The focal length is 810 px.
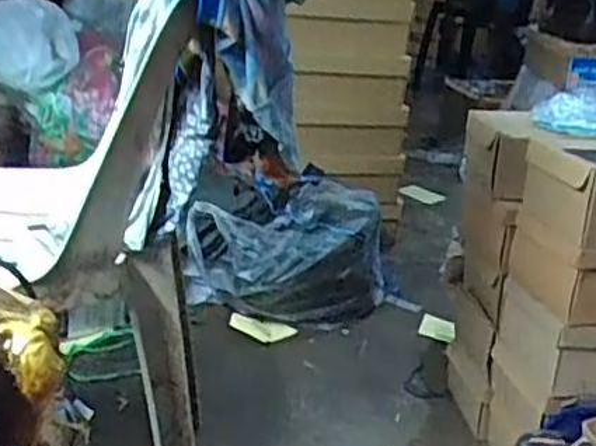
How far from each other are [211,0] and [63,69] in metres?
0.978

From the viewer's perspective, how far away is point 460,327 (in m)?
1.341

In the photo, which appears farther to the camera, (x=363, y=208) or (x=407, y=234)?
(x=407, y=234)

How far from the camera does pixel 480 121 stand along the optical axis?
46.95 inches

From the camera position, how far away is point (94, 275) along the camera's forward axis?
84.7cm

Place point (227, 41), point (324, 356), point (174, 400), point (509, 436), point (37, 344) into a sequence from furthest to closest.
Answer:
1. point (324, 356)
2. point (509, 436)
3. point (174, 400)
4. point (227, 41)
5. point (37, 344)

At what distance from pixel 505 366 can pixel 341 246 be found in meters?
0.454

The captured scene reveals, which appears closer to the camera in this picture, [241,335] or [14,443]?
[14,443]

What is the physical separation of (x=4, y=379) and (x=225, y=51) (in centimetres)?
46.3

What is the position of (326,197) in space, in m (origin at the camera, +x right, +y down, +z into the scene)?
(0.056, -0.052, 1.622)

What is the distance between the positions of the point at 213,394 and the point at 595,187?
2.087 ft

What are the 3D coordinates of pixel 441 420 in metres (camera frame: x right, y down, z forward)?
(0.231, 0.318, 1.302)

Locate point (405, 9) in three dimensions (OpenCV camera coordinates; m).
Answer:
(0.244, -0.483, 1.814)

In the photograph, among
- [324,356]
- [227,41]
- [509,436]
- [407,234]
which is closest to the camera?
[227,41]

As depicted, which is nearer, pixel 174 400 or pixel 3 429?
pixel 3 429

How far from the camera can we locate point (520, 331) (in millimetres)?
1117

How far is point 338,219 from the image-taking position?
5.207 ft

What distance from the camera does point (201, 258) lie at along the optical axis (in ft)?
5.068

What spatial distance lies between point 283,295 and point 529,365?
0.551 meters

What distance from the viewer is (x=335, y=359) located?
1.477 m

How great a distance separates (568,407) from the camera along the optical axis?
105.4cm

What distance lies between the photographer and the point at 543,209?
40.41 inches

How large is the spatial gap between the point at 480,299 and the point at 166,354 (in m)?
0.530
